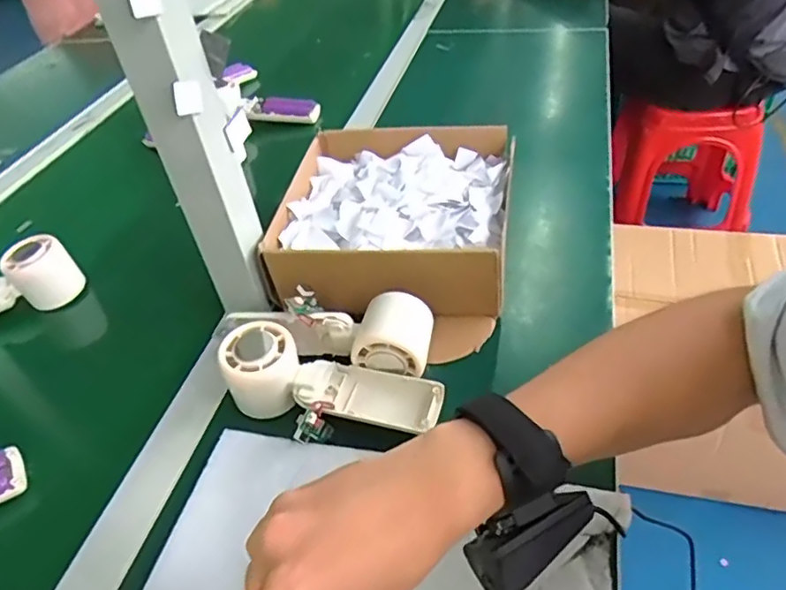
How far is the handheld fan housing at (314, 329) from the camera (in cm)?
47.1
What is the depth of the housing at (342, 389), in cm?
43.3
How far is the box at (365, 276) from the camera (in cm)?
55.9
